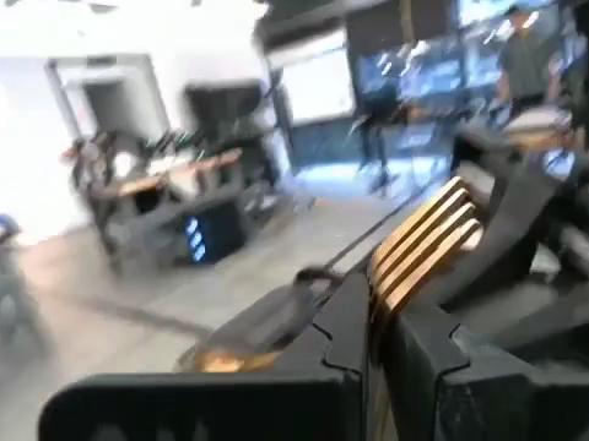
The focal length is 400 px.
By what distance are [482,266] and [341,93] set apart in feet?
14.921

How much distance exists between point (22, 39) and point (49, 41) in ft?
0.671

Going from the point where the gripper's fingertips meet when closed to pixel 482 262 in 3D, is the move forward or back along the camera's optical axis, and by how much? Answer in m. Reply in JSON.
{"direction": "forward", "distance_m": 0.049}

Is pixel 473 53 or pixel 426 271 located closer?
pixel 426 271

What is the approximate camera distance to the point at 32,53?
389.9cm

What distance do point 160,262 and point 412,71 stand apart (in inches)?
121.15

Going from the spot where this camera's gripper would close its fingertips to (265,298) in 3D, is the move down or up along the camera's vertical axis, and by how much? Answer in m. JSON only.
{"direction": "down", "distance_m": 0.088}

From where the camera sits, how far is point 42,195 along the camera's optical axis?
12.919ft

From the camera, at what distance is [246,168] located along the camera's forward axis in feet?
14.573

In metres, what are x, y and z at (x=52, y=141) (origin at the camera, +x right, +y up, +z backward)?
(-2.248, 0.739, -3.954)

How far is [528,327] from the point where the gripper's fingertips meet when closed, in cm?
6.8

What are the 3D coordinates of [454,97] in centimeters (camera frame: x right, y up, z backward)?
(157.1, 121.0, -375.5)

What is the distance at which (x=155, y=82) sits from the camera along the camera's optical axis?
4.464 metres

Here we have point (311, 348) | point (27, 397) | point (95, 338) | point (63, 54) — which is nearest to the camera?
point (311, 348)

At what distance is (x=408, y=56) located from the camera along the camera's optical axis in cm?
390.0

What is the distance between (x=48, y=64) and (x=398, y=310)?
15.481 ft

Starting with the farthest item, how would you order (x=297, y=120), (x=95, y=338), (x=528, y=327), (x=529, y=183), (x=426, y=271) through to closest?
(x=297, y=120), (x=95, y=338), (x=529, y=183), (x=528, y=327), (x=426, y=271)

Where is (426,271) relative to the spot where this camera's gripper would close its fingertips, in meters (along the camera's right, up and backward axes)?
(0.007, 0.009, 0.022)

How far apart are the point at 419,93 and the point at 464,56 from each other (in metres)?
0.543

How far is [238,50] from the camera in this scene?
16.453 feet

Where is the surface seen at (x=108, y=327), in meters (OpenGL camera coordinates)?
(-1.257, -0.734, -2.837)

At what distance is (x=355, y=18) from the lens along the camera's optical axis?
411.8 cm

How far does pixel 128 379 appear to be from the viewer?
0.037 meters

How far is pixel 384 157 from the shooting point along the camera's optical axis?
4.360 m

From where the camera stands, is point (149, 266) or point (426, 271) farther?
point (149, 266)

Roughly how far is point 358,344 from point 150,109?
472.9 centimetres

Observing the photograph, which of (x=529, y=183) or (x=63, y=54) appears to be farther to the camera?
(x=63, y=54)
